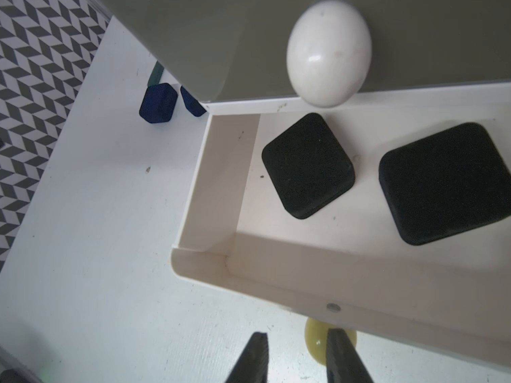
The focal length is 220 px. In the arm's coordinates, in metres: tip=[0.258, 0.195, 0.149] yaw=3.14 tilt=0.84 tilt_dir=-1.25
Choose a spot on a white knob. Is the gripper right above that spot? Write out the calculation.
White knob: at (330, 40)
Spot straight below the gripper: (313, 327)
Gap right in the picture ≈ 0.028 m
Gap up in the picture ≈ 0.086 m
Picture right, in the arm's axes = (cos(yaw), sin(yaw)) = (cos(3.14), sin(3.14)) = (-1.000, 0.002)
Picture up, in the arm's axes = (-sin(yaw), cos(yaw)) = (-0.002, -1.000)
Move = gap right · picture right + gap up · picture up = 0.028 · (-1.000, 0.002) + 0.086 · (-0.002, -1.000) = (-0.028, -0.086) m
New position = tip + move = (0.258, 0.195) + (-0.028, -0.086) = (0.230, 0.109) m
Length of the move = √((-0.028)² + (-0.086)²) = 0.090 m
Lined up (within 0.02 m)? 0.090 ≥ 0.02, so no
